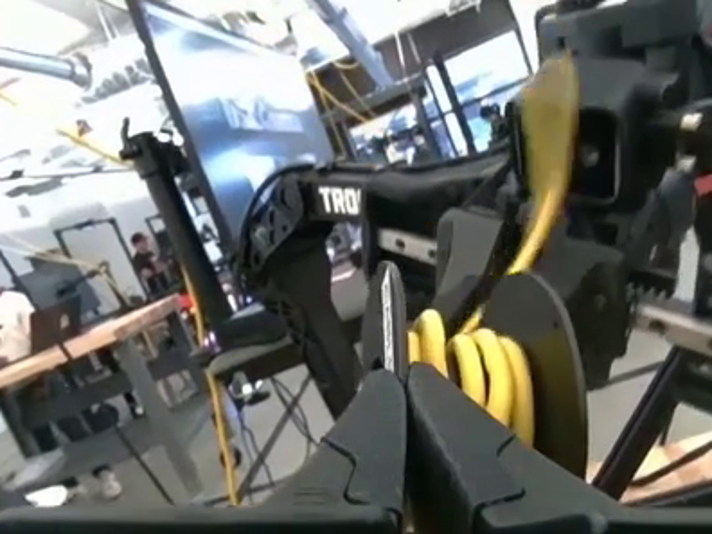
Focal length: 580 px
[request] Say how far the surface at (180, 141) is from the surface at (36, 22). [centimeters] Just the number.
[reply] 371.2
[request] Is it the surface at (103, 124) or the surface at (196, 51) that's closer to the camera?
[reply] surface at (196, 51)
[request] Along the viewing direction, how far away is the surface at (36, 22) in centimeters? Just the number.
[reply] 376.3
[request] Please verify whether the lens is less than 840 centimetres from the surface at (81, 281). Return a boolean.
[reply] True
[request] How far away does the surface at (180, 141) sit from the point where this was shot in centimeters? Just the number.
[reply] 83.4
[request] What's the depth to the surface at (400, 412) in centimeters? Just the number.
[reply] 8.0
[request] How far into the scene is the surface at (234, 146), counting from the camera in centimeters? Just the number.
[reply] 95.2
